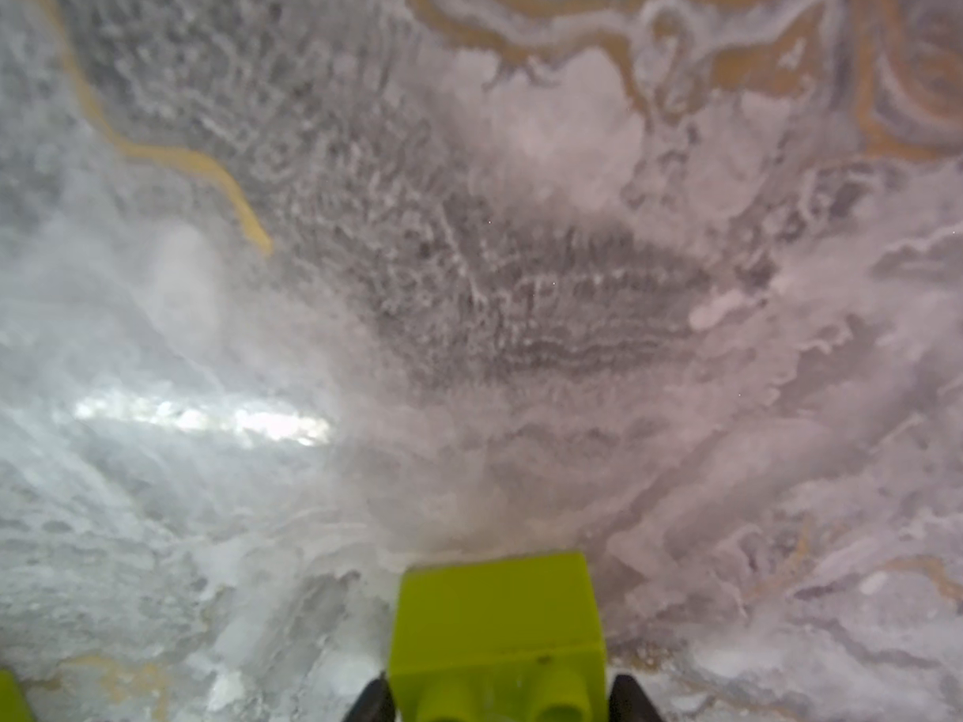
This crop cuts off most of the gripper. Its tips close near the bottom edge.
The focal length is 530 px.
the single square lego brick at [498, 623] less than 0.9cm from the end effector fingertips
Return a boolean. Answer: false
